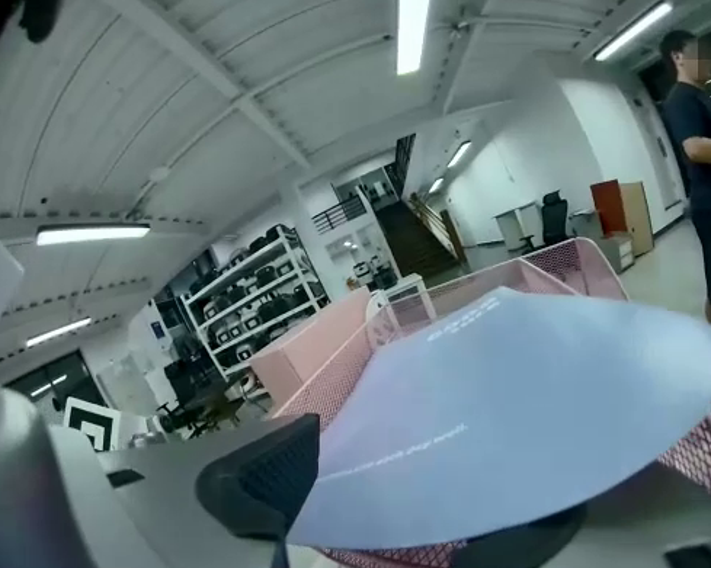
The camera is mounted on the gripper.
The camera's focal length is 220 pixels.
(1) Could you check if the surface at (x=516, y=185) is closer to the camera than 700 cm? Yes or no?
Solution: Yes
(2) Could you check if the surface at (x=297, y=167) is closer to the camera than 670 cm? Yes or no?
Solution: Yes
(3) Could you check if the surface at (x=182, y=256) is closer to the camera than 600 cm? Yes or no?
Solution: Yes
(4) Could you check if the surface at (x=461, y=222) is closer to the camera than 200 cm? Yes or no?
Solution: No
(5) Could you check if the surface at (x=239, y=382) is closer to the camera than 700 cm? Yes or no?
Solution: Yes
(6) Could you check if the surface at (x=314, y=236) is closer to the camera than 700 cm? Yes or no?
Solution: Yes
